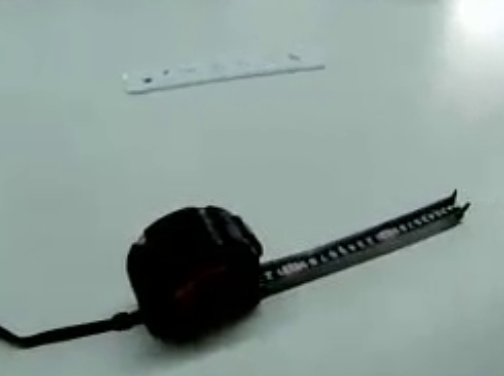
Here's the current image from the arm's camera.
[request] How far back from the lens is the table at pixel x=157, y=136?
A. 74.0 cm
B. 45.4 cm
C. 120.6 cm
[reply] B
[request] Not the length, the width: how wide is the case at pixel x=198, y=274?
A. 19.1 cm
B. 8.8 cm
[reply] B
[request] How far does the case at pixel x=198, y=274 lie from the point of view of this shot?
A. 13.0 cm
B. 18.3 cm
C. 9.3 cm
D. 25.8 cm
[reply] D
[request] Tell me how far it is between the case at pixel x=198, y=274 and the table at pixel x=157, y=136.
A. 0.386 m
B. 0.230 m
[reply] B
